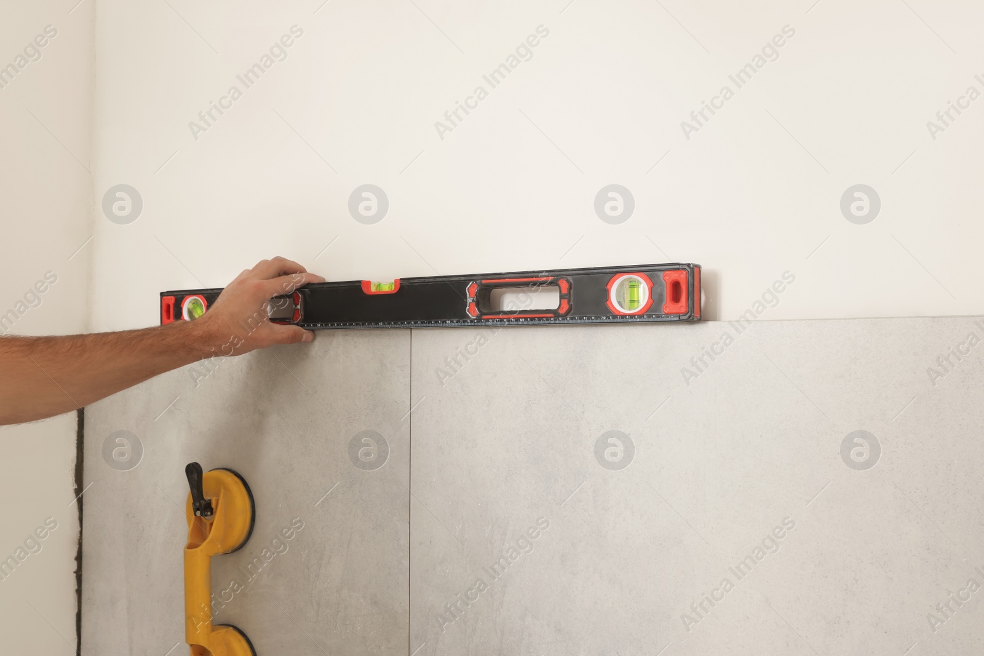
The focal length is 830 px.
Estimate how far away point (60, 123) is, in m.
1.12
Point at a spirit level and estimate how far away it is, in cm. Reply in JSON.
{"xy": [480, 299], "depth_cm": 86.6}
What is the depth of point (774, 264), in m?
0.77
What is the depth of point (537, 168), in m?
0.87
